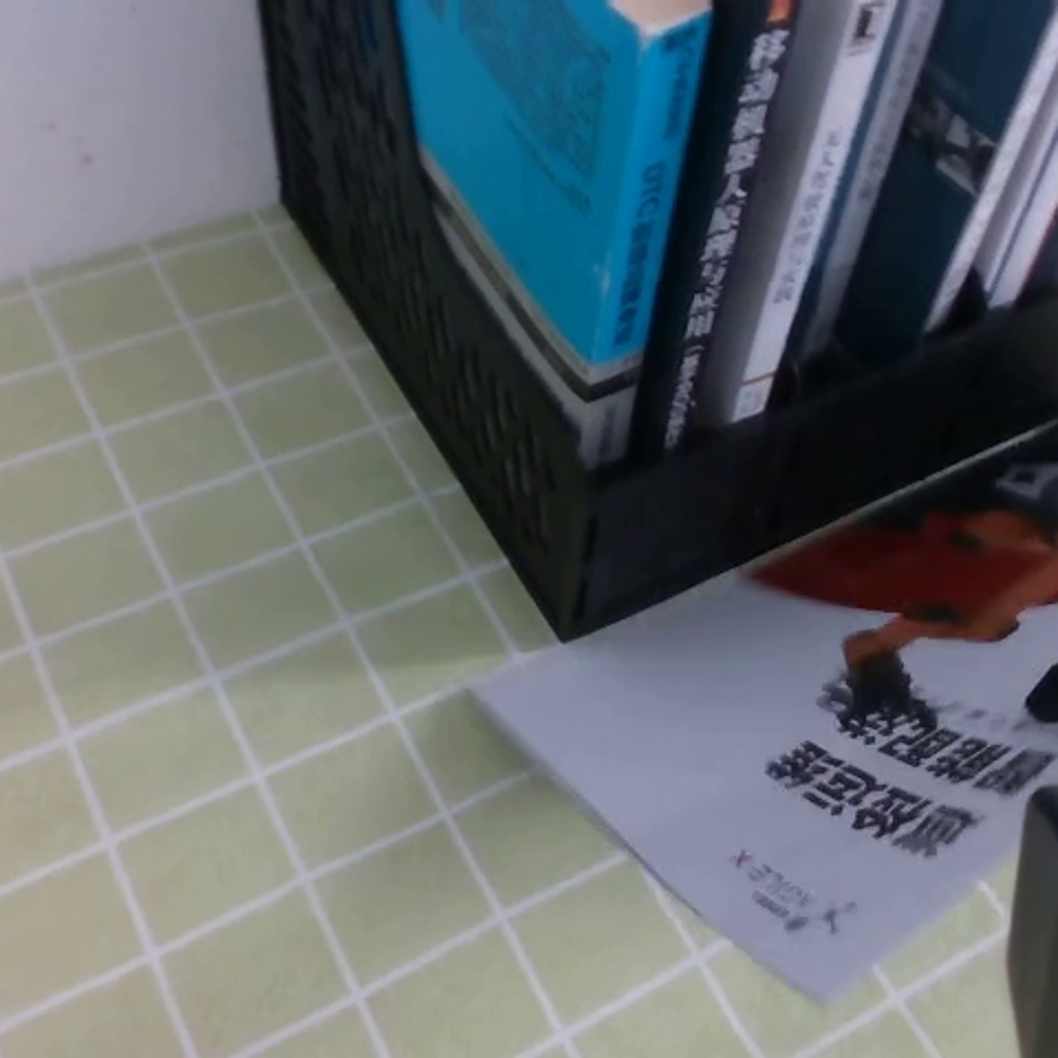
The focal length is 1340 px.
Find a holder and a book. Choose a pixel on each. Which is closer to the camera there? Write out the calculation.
Holder: pixel (602, 545), depth ≈ 43.8 cm
Book: pixel (750, 38), depth ≈ 29.7 cm
Comparison: 29.7 < 43.8
Closer to the camera: book
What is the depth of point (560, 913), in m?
0.427
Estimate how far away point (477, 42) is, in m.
0.369
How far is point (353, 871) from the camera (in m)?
0.428
